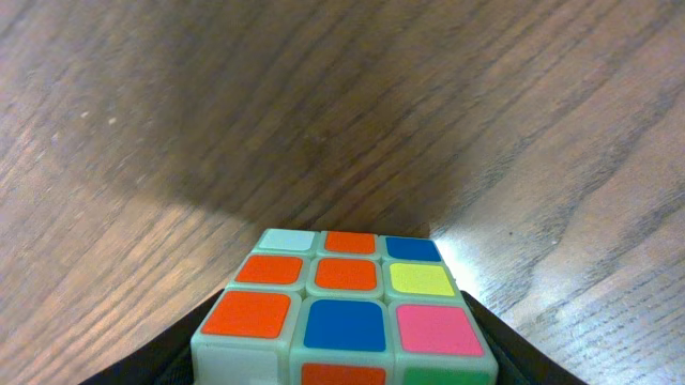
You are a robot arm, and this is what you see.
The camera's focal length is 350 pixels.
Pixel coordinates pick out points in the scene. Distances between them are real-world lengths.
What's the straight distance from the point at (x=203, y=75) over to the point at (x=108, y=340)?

0.116 m

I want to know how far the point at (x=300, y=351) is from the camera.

0.062 m

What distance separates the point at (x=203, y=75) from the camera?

0.109 m

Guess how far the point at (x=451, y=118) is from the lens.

0.106 m

